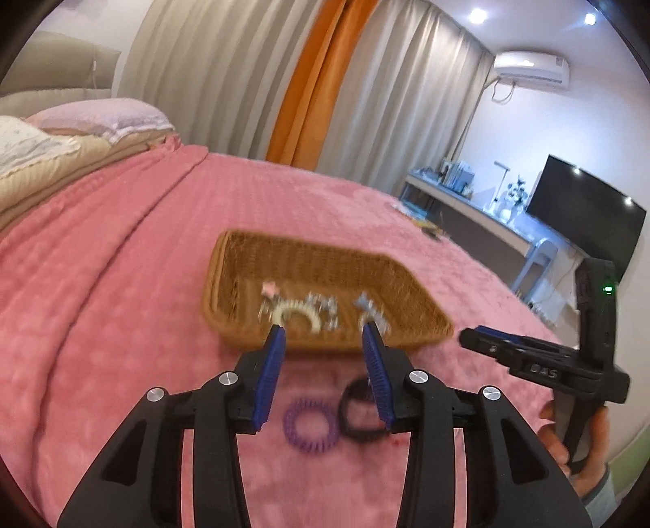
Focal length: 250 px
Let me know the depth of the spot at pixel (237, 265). Roughly 32.7 cm.
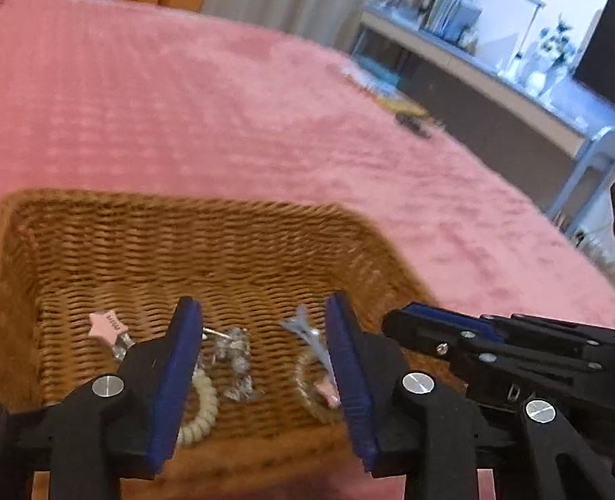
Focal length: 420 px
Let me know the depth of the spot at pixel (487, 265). Roughly 51.1 cm.
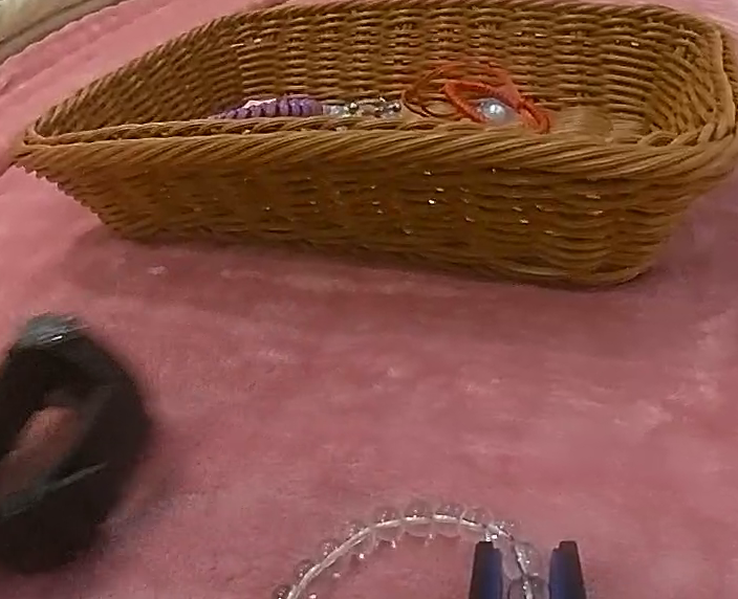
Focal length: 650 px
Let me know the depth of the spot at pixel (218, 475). Roughly 16.2 cm.
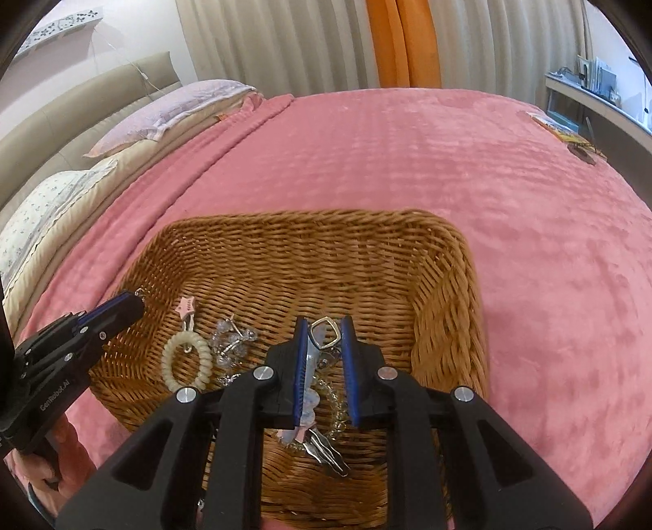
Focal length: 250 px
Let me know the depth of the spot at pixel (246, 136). Roughly 64.3 cm.
